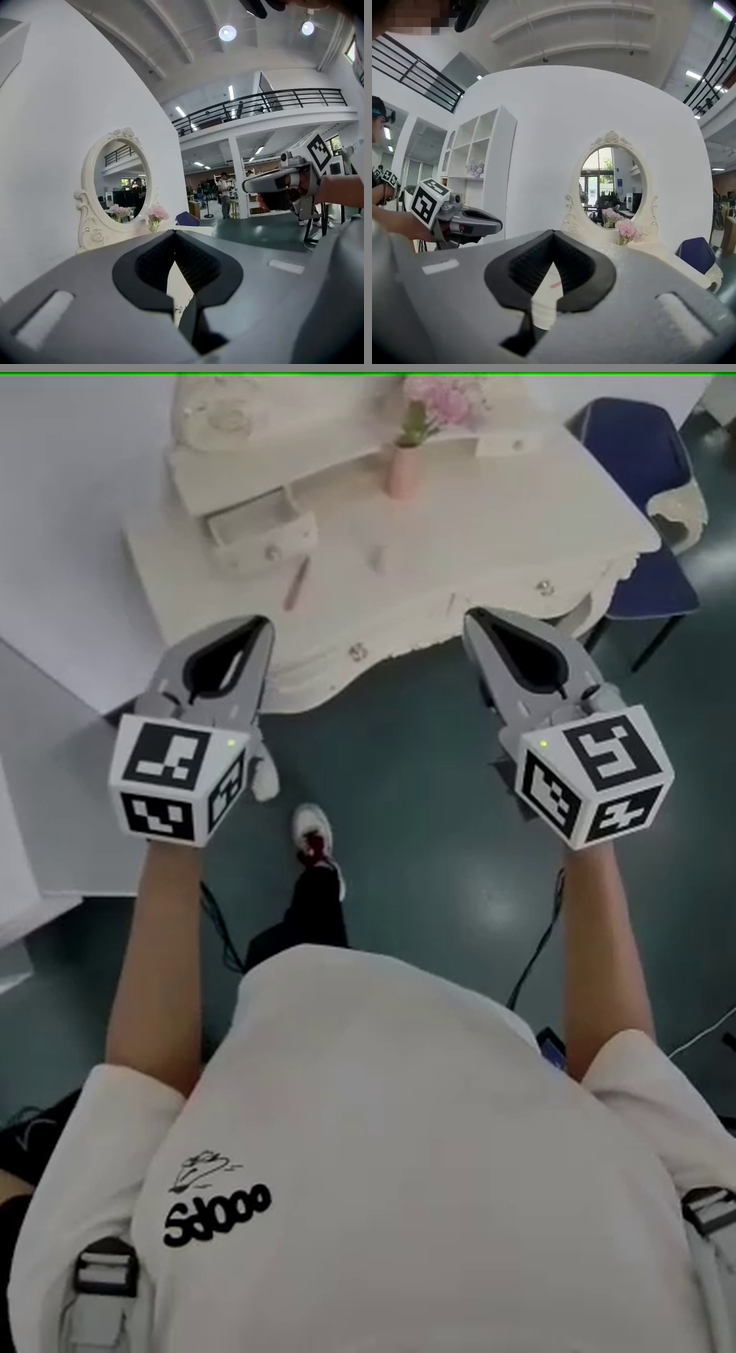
The camera sees the surface at x=253, y=123 at a depth of 2.64 meters.
Relative to the camera, the surface at x=84, y=245 sits at a depth of 0.35 meters.
Taking depth into account, the surface at x=84, y=245 and the surface at x=206, y=110 are 4.35 meters apart.
In the real scene, the surface at x=76, y=146 and the surface at x=156, y=84 are separated by 4.78 meters, point to point.
In camera coordinates, the surface at x=206, y=110 has a depth of 3.37 meters.
The camera sees the surface at x=156, y=84 at a depth of 3.34 meters.
In this image, the depth of the surface at x=204, y=125 is roughly 3.43 meters.
